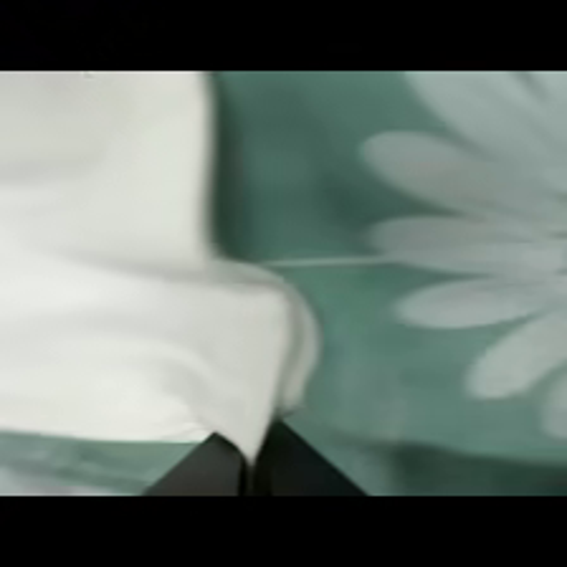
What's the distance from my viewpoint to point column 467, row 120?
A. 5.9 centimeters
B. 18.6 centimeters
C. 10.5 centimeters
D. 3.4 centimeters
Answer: C.
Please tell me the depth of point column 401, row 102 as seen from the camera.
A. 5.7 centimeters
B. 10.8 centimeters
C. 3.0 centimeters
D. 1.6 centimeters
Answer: B.
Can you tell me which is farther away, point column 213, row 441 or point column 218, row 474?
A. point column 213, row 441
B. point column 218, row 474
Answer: A.
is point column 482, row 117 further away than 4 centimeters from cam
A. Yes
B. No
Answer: A.
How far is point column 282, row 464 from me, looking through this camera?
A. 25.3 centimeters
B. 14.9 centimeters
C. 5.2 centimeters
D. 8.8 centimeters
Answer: B.
